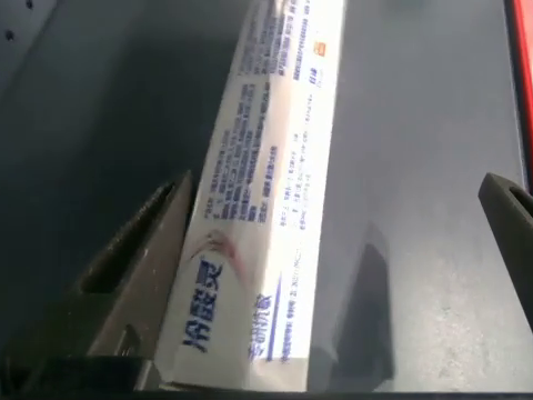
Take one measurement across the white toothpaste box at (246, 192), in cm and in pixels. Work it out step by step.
Real size: about 4.0 cm
Opposite edges: (199, 188), (322, 200)
Apparent size = sqrt((322 - 199)^2 + (200 - 188)^2) = 124 px
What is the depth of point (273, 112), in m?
0.127
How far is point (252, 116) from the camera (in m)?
0.127
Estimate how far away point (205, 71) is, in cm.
20.7
